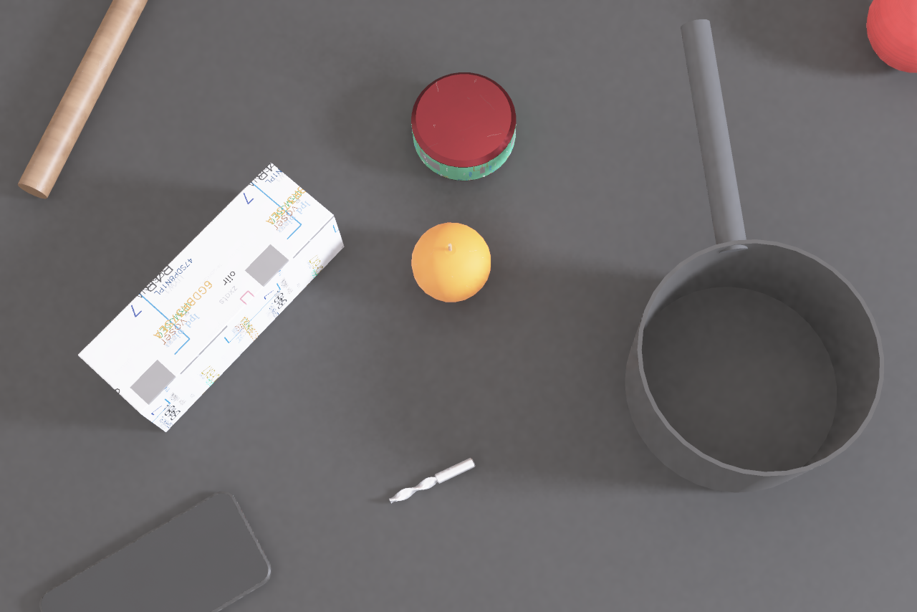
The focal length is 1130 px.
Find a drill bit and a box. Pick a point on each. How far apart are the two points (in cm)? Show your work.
Drill bit: at (435, 479), depth ≈ 85.4 cm
Box: at (215, 297), depth ≈ 83.5 cm
Offset across the image ≈ 21.2 cm
Depth offset = 85.4 - 83.5 = 1.9 cm
Distance = √(offset across the image² + depth offset²) = √(21.2² + 1.9²) = 21.3 cm
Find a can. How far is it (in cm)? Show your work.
Location: (463, 126)
Opposite edges: (463, 72), (463, 180)
Size in the image = 180 - 72 = 108 px
Actual size ≈ 8.8 cm
Distance = focal length × actual size / size in the image = 1130 × 8.8 / 108 = 92.1 cm
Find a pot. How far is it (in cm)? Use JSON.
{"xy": [748, 338], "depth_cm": 88.4}
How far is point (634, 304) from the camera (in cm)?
89.9
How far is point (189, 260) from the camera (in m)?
0.844
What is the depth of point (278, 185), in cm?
86.1
